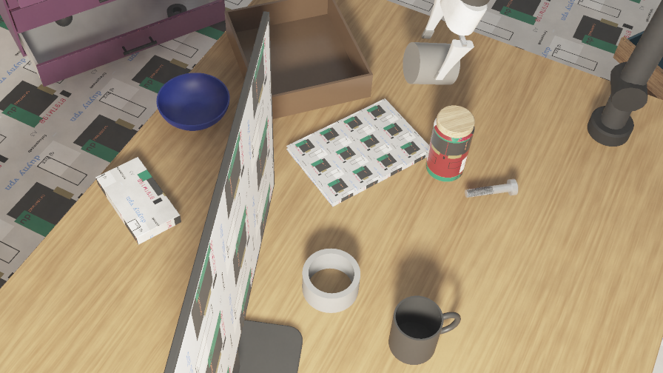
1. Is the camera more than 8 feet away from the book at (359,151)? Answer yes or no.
no
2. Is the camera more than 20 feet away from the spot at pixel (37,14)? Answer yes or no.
no
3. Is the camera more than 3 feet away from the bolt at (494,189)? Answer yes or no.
yes
